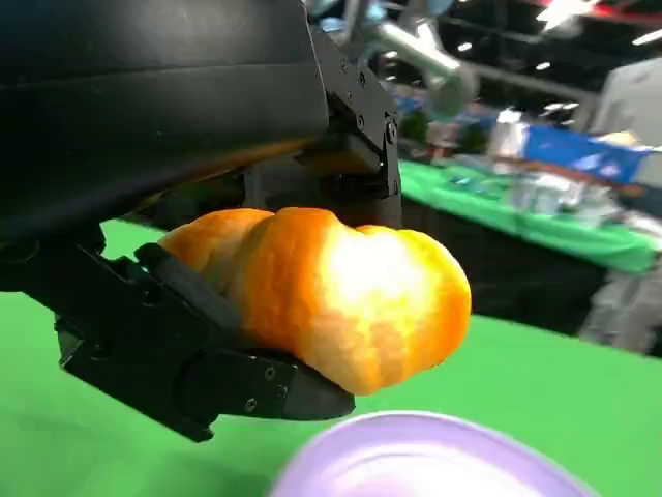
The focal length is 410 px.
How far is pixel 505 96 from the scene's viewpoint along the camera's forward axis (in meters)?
4.089

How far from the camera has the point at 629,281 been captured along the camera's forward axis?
0.816m

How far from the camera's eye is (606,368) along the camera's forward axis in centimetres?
43.1

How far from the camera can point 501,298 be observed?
853 millimetres

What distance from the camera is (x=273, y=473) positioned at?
8.59 inches

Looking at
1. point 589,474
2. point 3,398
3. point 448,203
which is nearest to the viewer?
point 3,398

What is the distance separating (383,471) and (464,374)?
157mm

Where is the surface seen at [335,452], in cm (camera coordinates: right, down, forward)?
(-0.1, 11.3, 22.6)

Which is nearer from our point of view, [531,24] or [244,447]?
[244,447]

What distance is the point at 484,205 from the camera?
31.54 inches

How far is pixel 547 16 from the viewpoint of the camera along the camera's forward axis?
149.83 inches

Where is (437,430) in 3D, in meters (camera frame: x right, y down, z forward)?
(0.064, 0.115, 0.259)

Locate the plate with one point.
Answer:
(414, 460)

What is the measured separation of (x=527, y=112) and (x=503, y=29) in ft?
2.725

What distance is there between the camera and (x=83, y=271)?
0.073 m

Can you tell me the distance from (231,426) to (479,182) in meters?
0.870

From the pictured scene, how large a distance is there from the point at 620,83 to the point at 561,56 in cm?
314.5

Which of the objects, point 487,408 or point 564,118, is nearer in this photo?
point 487,408
